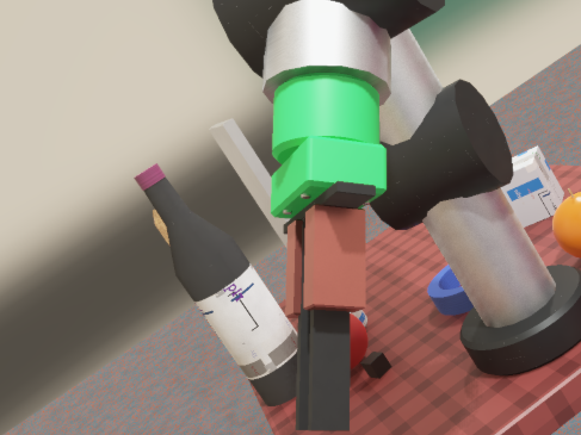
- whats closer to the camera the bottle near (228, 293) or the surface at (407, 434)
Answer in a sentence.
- The closer one is the surface at (407, 434).
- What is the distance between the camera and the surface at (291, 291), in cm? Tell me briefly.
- About 42.7 centimetres from the camera.
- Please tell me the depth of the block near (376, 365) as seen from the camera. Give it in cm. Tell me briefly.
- 80.4 centimetres.
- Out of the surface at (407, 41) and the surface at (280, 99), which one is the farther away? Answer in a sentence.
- The surface at (407, 41), it's more distant.
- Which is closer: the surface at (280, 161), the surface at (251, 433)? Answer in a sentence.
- That's the surface at (280, 161).
